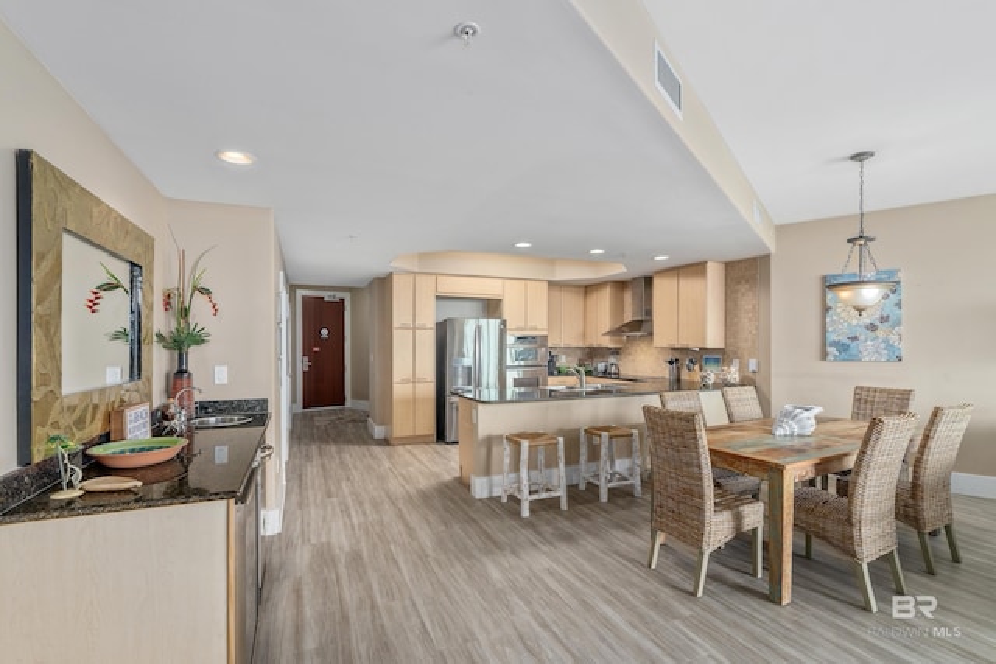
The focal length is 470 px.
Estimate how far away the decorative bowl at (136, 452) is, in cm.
187.5
